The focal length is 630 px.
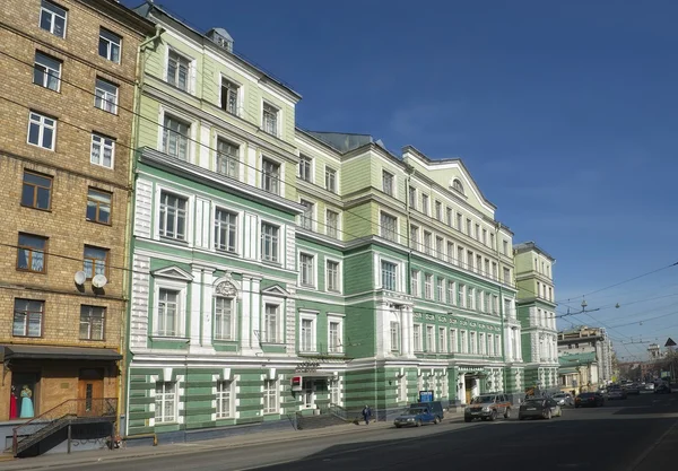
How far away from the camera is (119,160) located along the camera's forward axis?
97.9 feet

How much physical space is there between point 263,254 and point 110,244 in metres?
10.2

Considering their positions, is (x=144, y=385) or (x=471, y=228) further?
(x=471, y=228)

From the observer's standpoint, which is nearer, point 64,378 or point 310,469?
point 310,469

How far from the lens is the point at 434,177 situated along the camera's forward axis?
56531 mm

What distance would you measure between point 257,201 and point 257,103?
6127 mm

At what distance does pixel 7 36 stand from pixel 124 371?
1512 cm

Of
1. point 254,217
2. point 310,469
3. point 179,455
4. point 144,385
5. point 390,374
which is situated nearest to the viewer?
point 310,469

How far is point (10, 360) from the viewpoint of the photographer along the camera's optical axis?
79.0 ft

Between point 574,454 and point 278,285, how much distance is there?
2143 cm

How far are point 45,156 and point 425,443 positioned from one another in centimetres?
1984

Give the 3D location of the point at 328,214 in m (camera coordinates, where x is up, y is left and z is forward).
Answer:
(1.61, 0.80, 47.00)

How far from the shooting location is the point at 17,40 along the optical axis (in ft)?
86.4

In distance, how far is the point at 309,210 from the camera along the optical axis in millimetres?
45094

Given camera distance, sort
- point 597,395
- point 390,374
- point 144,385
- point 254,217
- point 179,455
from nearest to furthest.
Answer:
point 179,455
point 144,385
point 254,217
point 390,374
point 597,395

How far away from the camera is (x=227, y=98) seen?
36.2 m

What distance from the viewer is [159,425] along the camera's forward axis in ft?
96.0

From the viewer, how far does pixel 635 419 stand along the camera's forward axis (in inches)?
1388

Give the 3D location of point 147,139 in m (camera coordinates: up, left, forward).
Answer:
(4.73, 9.44, 30.92)

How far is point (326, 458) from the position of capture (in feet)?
67.1

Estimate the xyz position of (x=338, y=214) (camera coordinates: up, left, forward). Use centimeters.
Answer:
(164, 4, 4791)

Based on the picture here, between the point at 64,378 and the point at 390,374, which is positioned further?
the point at 390,374

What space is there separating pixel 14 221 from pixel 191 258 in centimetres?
895
